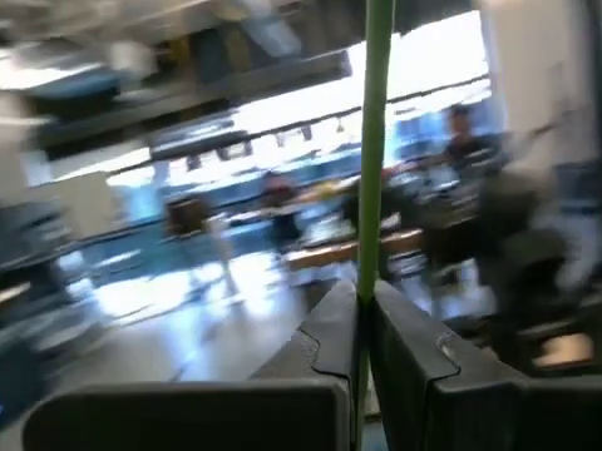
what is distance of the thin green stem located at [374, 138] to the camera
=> 0.09 metres.
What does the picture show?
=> A dark gripper holds a thin, upright green stem in front of a blurry, tilted view of a large room with bright windows.
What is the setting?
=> A large indoor room, like a lab or workshop
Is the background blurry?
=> Yes, the background is blurry.
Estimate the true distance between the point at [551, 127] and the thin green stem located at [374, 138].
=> 4.19 metres.
